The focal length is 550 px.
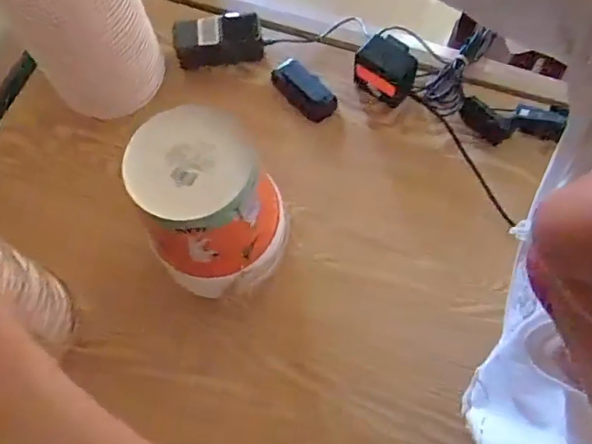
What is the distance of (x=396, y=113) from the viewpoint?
30.09 inches

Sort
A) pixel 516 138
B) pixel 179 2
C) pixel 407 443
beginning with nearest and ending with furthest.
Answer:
pixel 407 443 → pixel 516 138 → pixel 179 2

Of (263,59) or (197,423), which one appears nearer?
(197,423)

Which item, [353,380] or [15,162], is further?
[15,162]

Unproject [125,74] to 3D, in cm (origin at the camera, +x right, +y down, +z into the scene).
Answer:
(-24.6, -21.3, 79.2)

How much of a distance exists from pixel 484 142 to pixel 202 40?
1.397 feet

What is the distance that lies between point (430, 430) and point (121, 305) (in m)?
0.397

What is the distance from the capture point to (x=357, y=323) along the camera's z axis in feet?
2.226

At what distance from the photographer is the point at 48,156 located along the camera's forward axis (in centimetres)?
77.1

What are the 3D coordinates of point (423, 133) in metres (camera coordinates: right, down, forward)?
(0.175, -0.122, 0.755)

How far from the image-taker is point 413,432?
62.5 cm

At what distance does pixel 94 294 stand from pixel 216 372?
7.28 inches

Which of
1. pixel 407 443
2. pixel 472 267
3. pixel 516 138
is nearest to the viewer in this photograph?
pixel 407 443

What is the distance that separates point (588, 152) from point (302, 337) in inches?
17.31

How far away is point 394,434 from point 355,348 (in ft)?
0.347

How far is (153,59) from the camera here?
788 mm

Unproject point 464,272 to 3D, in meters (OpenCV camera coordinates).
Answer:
(0.210, 0.063, 0.685)

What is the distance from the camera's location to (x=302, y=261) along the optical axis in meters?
0.699

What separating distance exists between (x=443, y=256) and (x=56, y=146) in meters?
0.548

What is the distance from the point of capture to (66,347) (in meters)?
0.649

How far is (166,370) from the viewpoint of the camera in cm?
65.4

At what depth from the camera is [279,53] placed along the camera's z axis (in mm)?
811
